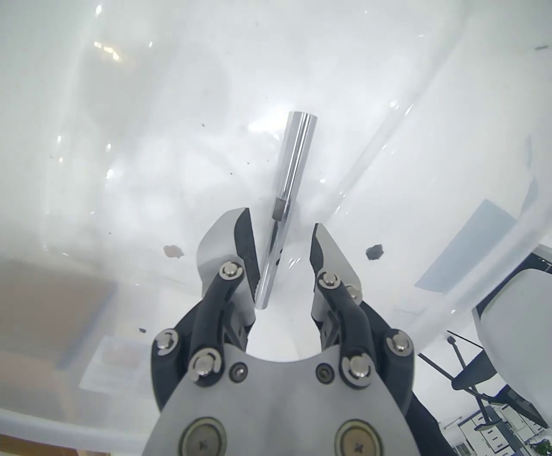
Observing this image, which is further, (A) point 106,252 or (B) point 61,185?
(A) point 106,252

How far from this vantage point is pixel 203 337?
0.221 ft

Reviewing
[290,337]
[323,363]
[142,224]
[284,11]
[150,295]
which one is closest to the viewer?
[323,363]

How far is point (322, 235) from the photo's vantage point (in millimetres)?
127

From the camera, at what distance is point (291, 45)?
109 mm

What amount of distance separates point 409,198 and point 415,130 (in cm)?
5.3

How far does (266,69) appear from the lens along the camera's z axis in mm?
112

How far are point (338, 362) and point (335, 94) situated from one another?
0.456 feet

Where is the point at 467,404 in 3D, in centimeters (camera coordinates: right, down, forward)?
(241.9, 219.5, 224.4)

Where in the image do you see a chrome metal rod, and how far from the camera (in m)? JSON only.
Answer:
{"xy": [293, 167], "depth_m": 0.138}

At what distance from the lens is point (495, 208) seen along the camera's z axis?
0.184 meters

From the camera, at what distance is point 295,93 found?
0.120 metres

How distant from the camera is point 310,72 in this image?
0.381ft

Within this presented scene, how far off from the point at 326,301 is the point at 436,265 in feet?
0.634

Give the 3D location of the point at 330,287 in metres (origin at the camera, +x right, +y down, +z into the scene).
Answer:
(0.025, 0.026, 0.090)

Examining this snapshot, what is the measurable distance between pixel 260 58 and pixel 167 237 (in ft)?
0.421

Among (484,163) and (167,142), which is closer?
(167,142)

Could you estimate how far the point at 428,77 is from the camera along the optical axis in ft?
0.413
